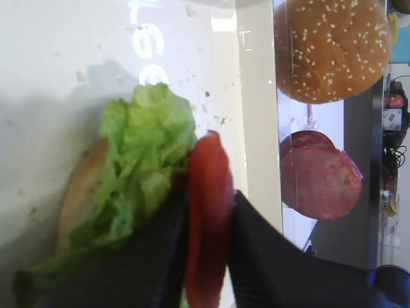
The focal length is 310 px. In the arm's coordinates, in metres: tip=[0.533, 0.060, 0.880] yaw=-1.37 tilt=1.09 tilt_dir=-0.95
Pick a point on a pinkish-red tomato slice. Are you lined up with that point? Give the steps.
Pinkish-red tomato slice: pixel (208, 213)
Where the gripper would land if lowered vertically: (132, 202)
Gap right in the image ≈ -0.020 m, after correcting for the viewing angle (in raw pixels, the point is right of the landing spot)
Gap up in the image ≈ 0.005 m, after correcting for the viewing angle (in raw pixels, the point is below the landing spot)
Image right, in the arm's axes = (cos(yaw), sin(yaw)) = (cos(-1.37), sin(-1.37)) = (0.199, -0.980)
Image up, in the arm's axes = (-sin(yaw), cos(yaw)) = (0.980, 0.199)
Move = gap right × image right + gap up × image up = -0.020 × (0.199, -0.980) + 0.005 × (0.980, 0.199) = (0.001, 0.021) m
New position = tip + move = (0.533, 0.060) + (0.001, 0.021) = (0.534, 0.081) m
Distance to move = √(0.001² + 0.021²) = 0.021 m
Lined up (within 0.02 m)? 0.021 ≥ 0.02, so no
